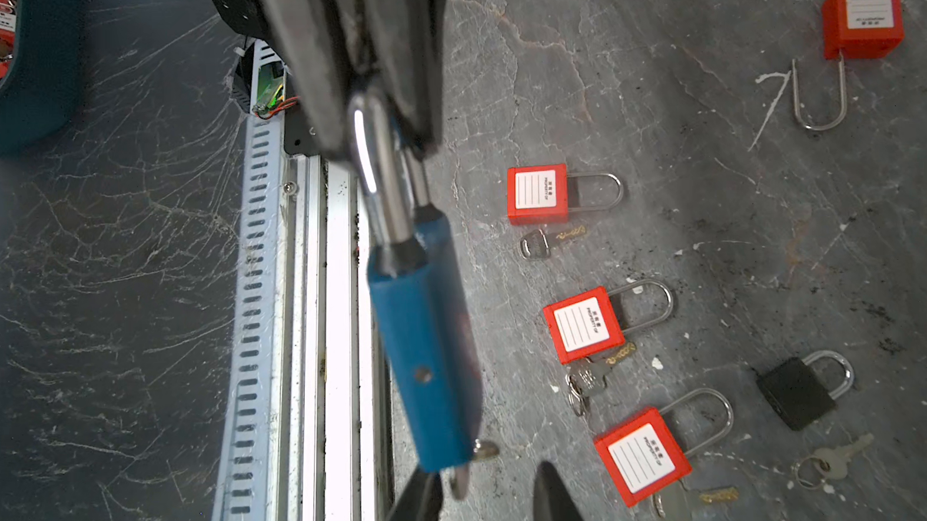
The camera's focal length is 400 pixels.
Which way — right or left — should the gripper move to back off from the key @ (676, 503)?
left
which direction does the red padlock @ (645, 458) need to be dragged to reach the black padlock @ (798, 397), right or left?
right
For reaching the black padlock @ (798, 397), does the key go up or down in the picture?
up
